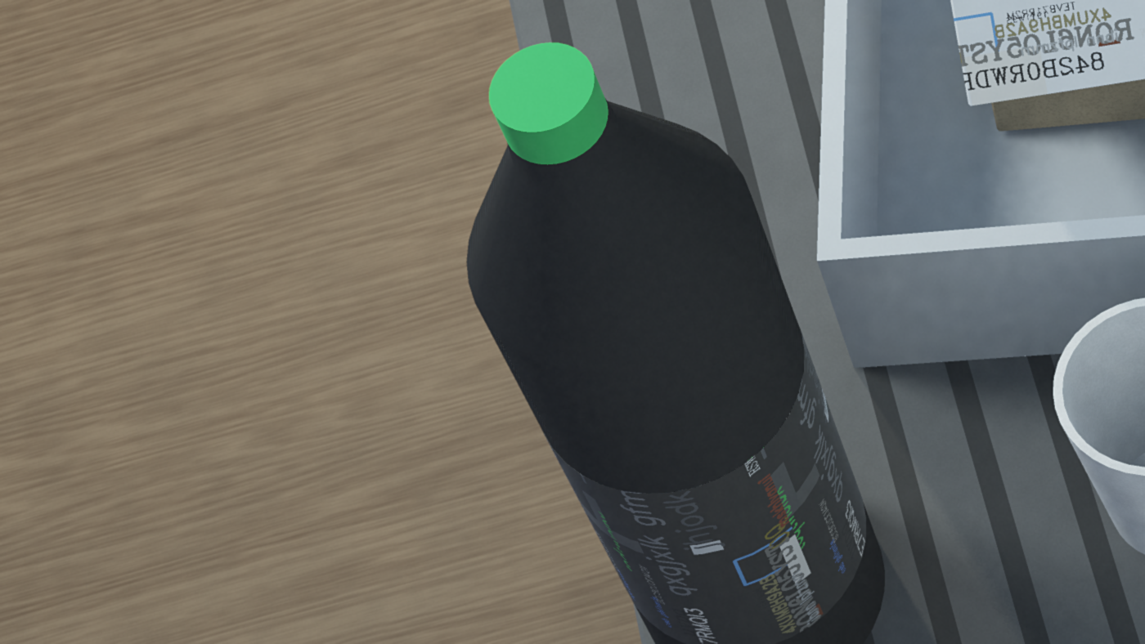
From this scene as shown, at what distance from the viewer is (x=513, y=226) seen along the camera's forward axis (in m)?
0.87

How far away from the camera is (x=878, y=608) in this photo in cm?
107.8

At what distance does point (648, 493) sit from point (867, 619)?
154 millimetres

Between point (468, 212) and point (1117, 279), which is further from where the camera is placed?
point (468, 212)

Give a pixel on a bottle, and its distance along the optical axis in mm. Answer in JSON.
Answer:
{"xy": [668, 367], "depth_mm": 887}

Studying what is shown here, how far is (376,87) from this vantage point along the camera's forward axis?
6.717 feet

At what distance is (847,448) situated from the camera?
3.665 feet

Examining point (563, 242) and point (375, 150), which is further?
point (375, 150)

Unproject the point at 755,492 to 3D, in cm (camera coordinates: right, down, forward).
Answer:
(5.7, 5.3, 95.9)

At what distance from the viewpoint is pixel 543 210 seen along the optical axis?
2.821 feet

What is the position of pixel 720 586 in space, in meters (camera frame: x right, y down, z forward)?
(0.049, 0.086, 0.999)

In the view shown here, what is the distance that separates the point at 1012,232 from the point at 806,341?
0.12 metres

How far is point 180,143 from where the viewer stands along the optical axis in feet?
6.77

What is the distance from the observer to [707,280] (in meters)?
0.88

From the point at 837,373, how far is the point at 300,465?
0.82 meters

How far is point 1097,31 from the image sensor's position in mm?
1030

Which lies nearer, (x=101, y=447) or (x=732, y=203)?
(x=732, y=203)

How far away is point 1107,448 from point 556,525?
80.2cm
